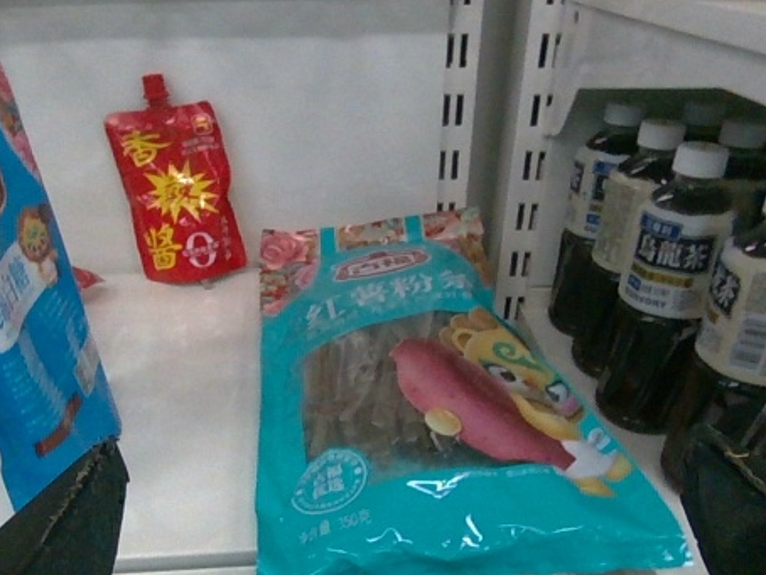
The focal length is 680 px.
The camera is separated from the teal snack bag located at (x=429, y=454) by 35.1 cm.
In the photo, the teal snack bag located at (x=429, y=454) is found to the right of the gripper.
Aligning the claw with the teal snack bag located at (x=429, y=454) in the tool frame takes 4.1 cm right and 16.9 cm down.
